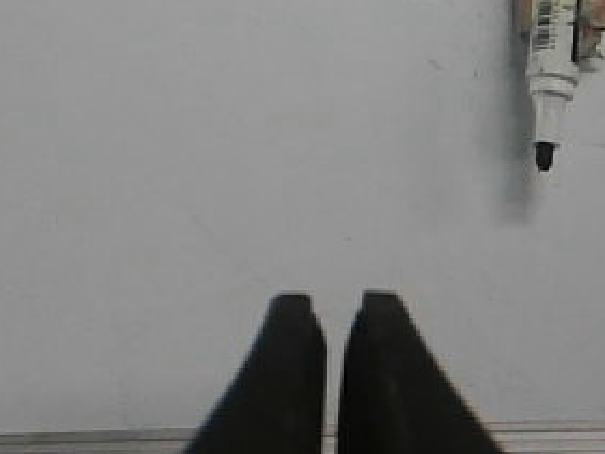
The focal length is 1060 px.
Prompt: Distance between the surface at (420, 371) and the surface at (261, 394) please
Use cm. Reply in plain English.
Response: The Euclidean distance from the surface at (420, 371) to the surface at (261, 394) measures 1.5 centimetres.

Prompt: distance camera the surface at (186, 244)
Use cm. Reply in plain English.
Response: From where the picture was taken, the surface at (186, 244) is about 31.0 centimetres away.

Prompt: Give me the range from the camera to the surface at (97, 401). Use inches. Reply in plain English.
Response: From the lens, the surface at (97, 401) is about 12.0 inches away.

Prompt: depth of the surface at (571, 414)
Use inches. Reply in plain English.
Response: Seen from the camera, the surface at (571, 414) lies at a depth of 11.8 inches.

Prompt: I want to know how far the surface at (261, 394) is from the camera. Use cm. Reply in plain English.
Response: The distance between the lens and the surface at (261, 394) is 9.2 centimetres.

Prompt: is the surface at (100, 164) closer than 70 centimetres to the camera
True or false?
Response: True.

